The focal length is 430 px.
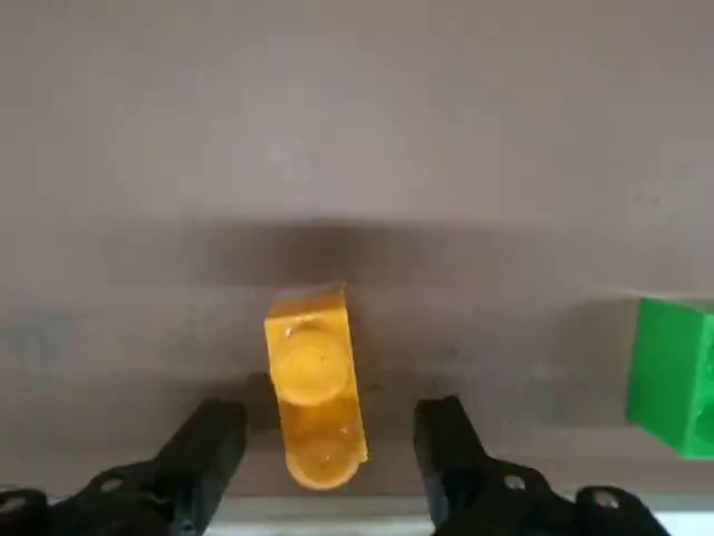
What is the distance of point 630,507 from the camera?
3.31 inches

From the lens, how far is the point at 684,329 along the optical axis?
183 millimetres

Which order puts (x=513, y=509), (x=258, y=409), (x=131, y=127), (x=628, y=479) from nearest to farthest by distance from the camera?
(x=513, y=509)
(x=131, y=127)
(x=258, y=409)
(x=628, y=479)

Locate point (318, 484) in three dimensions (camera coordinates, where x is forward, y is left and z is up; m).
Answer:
(0.150, 0.015, -0.074)

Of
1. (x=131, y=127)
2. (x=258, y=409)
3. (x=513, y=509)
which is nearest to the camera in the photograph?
(x=513, y=509)

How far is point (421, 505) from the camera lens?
0.676 feet

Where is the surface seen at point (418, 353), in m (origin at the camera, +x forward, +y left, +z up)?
(0.203, -0.027, -0.038)

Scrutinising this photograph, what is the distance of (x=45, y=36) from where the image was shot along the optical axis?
0.172m

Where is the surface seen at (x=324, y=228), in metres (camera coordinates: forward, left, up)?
(0.191, 0.016, 0.020)

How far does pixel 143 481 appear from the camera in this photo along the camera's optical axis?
95mm

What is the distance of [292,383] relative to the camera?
14.5 centimetres

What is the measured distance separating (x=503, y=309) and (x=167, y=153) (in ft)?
0.542

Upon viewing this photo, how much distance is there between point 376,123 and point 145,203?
0.105 m

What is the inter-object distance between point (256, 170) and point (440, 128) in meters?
0.082

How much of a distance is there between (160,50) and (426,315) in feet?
0.526

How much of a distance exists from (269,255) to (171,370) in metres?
0.069

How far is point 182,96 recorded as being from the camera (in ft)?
0.587

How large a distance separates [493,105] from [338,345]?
0.127 metres

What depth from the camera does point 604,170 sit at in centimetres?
19.8

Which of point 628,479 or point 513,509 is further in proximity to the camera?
point 628,479

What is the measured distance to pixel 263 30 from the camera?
178mm

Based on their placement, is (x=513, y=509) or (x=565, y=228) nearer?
(x=513, y=509)

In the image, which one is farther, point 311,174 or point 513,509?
point 311,174
